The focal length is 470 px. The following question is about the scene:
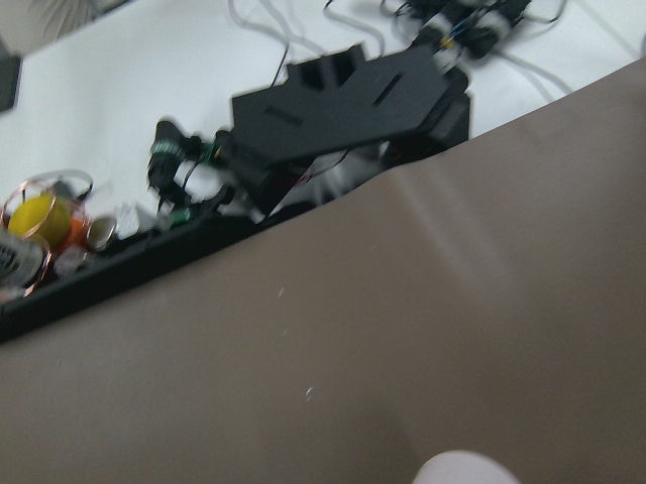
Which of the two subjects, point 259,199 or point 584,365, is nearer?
point 584,365

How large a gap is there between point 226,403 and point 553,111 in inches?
16.17

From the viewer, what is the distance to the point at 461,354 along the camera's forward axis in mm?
399

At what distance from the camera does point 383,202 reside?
0.453m

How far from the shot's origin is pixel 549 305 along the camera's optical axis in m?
0.398

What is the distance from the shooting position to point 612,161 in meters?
0.425

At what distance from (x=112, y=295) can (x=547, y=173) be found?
0.439 meters

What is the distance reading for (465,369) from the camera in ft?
1.295

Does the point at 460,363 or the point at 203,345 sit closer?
the point at 460,363

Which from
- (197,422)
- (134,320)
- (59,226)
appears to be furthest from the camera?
(59,226)

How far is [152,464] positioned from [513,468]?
0.305 meters

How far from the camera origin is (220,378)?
1.408 feet

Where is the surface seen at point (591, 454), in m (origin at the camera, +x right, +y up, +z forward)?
(0.207, -0.162, 0.361)

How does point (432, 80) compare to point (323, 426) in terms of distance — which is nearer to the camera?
point (323, 426)

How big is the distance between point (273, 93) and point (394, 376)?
0.311 metres

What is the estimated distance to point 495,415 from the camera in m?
0.380

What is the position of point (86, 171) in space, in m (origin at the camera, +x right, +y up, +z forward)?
(-0.342, 0.105, 0.677)

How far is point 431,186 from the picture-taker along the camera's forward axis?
0.449 m

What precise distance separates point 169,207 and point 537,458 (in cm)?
45.3

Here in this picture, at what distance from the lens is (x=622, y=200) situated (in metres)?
0.413

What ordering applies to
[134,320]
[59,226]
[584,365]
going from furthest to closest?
1. [59,226]
2. [134,320]
3. [584,365]

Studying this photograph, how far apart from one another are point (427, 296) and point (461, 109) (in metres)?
0.192

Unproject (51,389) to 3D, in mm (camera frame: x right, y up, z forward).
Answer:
(-263, -141, 454)
